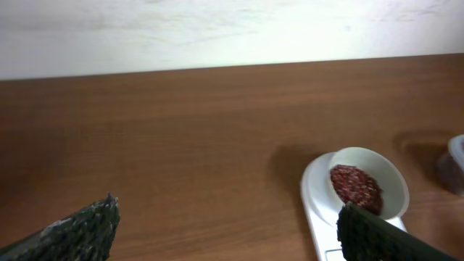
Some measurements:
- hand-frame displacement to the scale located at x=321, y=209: 14.4 centimetres to the right, then 20.8 centimetres down, then 21.4 centimetres forward
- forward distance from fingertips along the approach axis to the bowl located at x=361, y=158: 27.3 centimetres
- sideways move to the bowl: 22.3 centimetres to the right
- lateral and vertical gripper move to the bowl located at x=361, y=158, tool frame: 22.3 centimetres to the right, then 14.9 centimetres down
